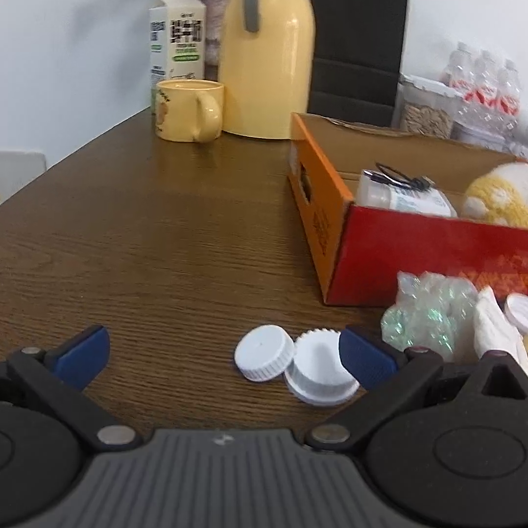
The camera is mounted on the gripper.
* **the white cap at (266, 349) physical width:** 1.2 in
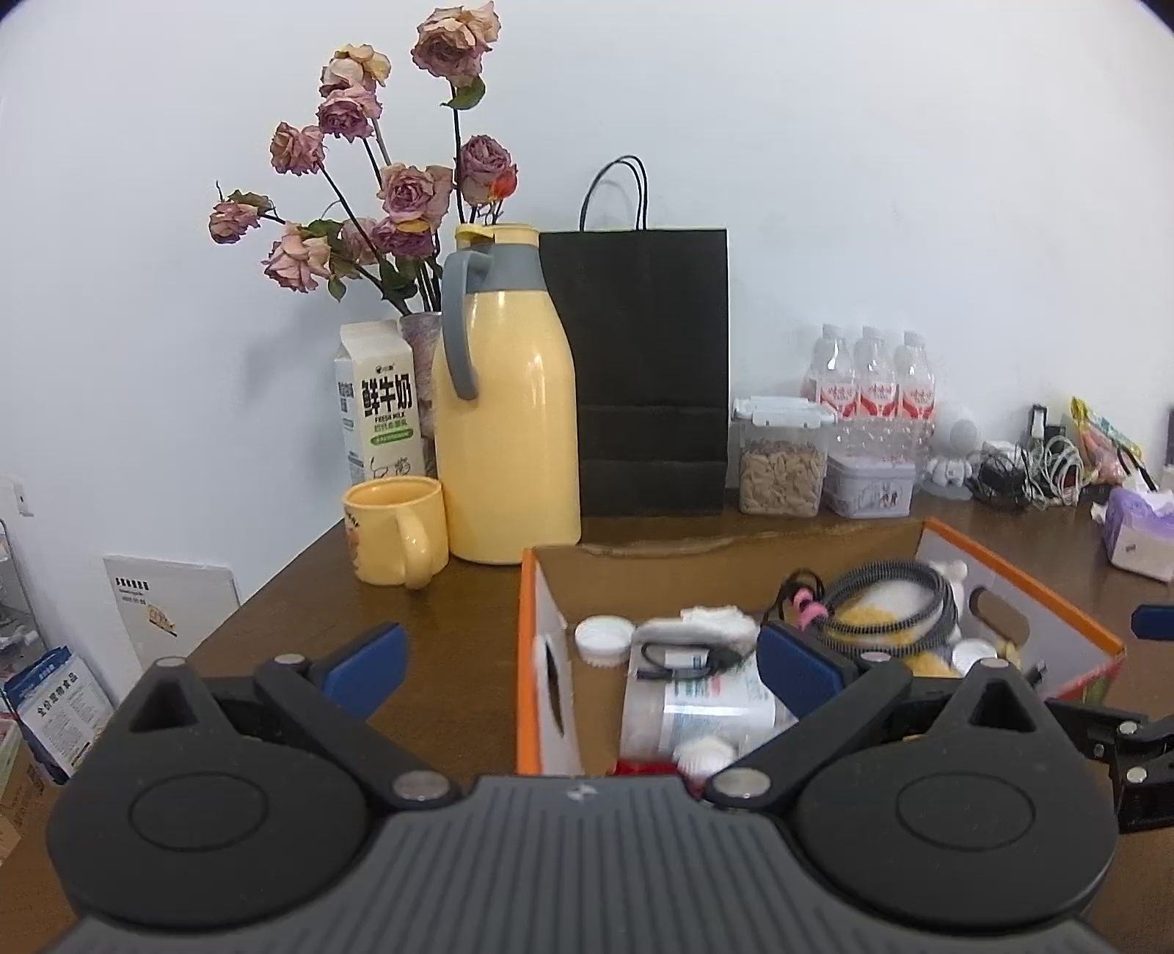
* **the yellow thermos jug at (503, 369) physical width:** 5.2 in
